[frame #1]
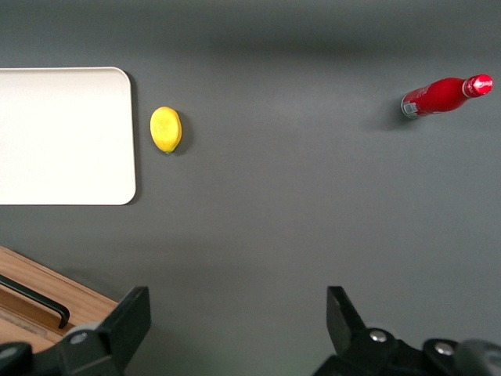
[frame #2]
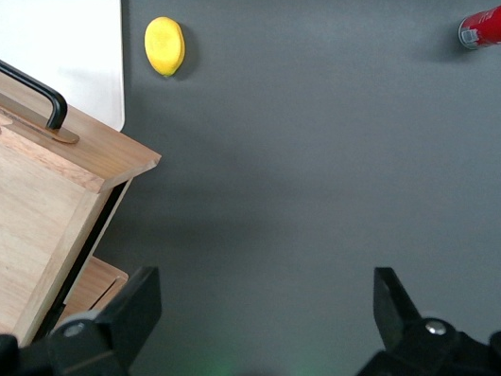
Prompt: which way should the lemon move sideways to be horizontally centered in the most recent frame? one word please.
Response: right

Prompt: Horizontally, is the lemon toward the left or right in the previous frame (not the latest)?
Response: left

